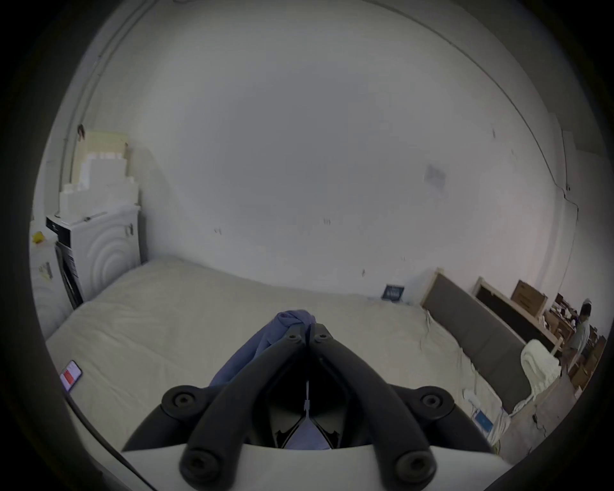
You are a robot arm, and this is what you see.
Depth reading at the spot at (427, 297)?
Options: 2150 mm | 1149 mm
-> 1149 mm
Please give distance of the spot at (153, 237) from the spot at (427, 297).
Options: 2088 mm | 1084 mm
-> 2088 mm
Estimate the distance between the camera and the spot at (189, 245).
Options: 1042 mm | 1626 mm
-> 1042 mm
